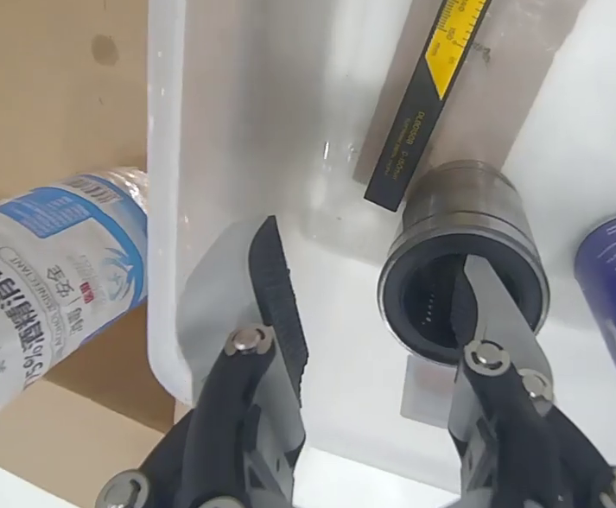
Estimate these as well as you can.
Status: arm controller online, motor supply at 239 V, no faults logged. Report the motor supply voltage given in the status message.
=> 239 V
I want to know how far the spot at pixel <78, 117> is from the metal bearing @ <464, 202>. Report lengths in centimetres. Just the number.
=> 19.6
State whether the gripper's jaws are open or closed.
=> The gripper's jaws are open.
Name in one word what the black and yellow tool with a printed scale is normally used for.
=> Measuring
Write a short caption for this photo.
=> Gripper reaching into a white bin
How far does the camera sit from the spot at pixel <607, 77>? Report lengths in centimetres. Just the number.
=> 13.6
